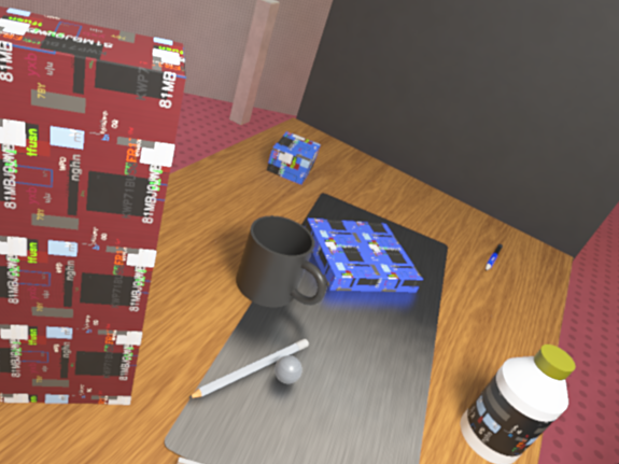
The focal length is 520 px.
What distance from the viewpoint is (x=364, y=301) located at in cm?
65.7

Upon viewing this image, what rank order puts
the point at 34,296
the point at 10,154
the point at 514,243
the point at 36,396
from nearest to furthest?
1. the point at 10,154
2. the point at 34,296
3. the point at 36,396
4. the point at 514,243

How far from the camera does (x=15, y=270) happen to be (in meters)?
0.334

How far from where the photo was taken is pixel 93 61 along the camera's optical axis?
26.4 centimetres

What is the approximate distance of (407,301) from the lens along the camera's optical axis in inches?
26.94

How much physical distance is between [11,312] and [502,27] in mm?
836

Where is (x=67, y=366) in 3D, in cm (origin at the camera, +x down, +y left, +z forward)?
(10.7, 19.3, 40.1)

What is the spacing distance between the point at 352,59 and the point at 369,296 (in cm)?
53.4

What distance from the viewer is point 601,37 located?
824 millimetres

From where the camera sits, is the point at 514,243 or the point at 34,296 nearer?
the point at 34,296

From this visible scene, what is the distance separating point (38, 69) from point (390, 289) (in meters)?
0.516

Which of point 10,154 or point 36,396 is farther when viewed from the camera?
point 36,396

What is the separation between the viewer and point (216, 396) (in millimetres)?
480

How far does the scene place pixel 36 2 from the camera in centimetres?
239.4

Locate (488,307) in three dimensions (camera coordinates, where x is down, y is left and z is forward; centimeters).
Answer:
(10.2, -24.1, 73.4)

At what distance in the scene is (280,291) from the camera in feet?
1.919

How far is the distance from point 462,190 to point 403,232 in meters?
0.251
